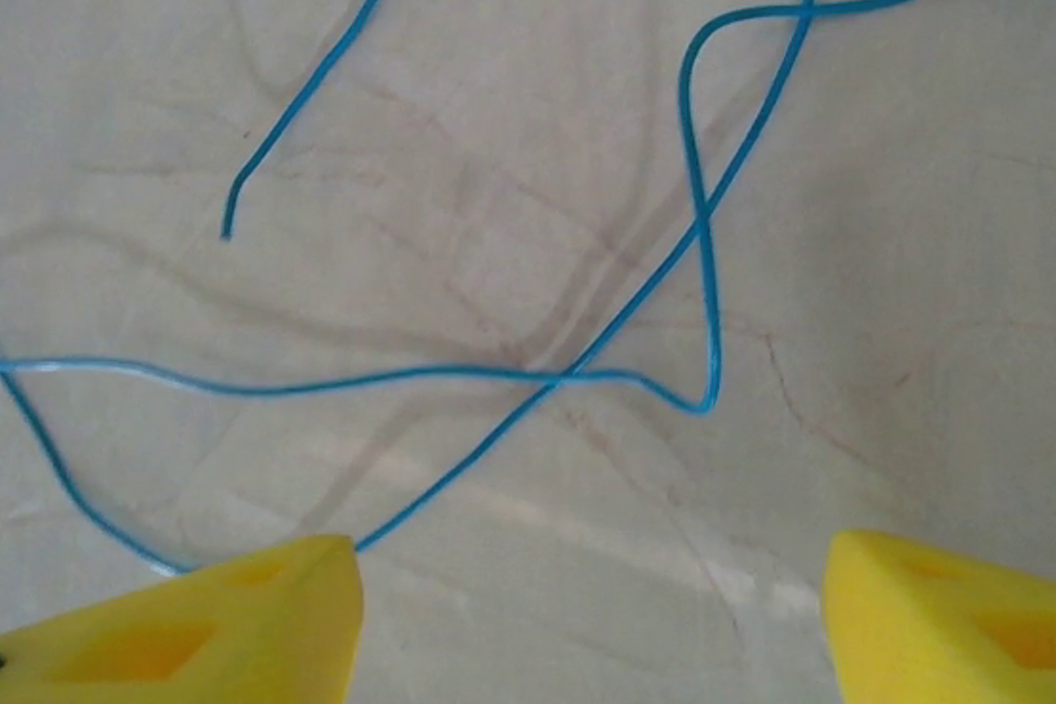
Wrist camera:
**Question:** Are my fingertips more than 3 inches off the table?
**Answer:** Nope.

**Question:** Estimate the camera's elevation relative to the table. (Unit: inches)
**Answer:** ~5.4 inches.

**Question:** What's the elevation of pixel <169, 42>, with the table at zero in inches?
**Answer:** ~0.0 inches.

